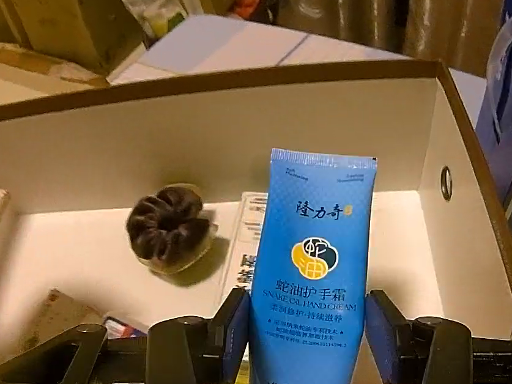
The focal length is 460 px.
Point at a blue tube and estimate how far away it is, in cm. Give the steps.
Pixel: (310, 265)
Edges: (252, 286), (364, 295)
Size in pixels = sqrt((364 - 252)^2 + (295 - 286)^2) = 112 px
Physical size: about 3.2 cm
Distance = focal length * physical size / size in pixels = 460 * 3.2 / 112 = 13.1 cm
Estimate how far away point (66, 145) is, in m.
0.278
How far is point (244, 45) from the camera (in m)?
0.478
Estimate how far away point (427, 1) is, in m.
1.352
